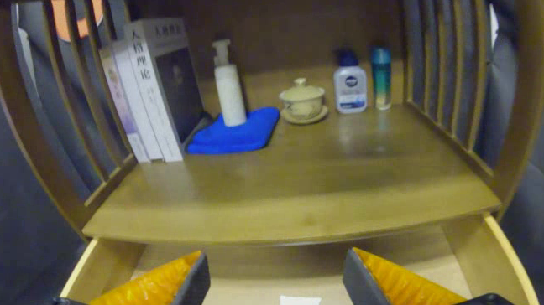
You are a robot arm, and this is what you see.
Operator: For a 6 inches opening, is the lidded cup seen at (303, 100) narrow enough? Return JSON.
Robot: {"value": true}
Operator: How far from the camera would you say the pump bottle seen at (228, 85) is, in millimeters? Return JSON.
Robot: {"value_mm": 484}
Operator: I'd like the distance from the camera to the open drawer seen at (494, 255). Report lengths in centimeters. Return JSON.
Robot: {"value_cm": 19.8}
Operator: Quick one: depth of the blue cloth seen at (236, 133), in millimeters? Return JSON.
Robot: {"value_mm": 448}
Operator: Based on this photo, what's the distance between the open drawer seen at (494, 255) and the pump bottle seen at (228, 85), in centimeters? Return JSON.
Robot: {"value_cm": 51.1}
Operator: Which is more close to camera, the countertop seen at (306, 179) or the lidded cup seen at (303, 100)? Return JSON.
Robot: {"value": "countertop"}
